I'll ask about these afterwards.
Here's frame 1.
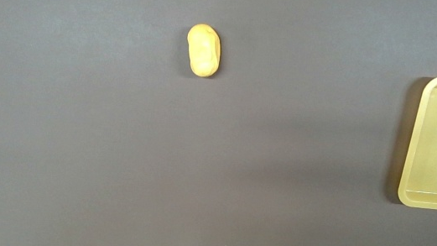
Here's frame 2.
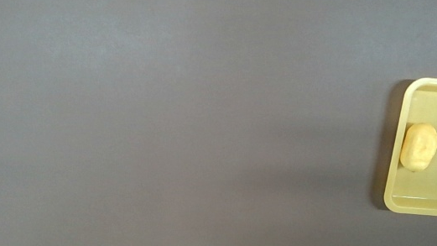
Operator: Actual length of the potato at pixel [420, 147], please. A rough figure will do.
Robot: It comes to about 9 cm.
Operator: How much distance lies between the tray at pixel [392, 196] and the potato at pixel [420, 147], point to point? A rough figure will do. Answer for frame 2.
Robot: 11 cm
